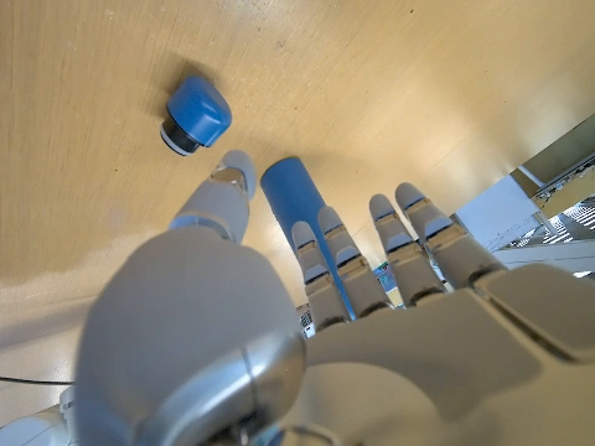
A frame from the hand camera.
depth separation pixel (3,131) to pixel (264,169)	164 millimetres.
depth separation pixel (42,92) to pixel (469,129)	389 millimetres.
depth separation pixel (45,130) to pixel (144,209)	113 millimetres.
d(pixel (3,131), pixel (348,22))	274 millimetres.
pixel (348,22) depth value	250 millimetres.
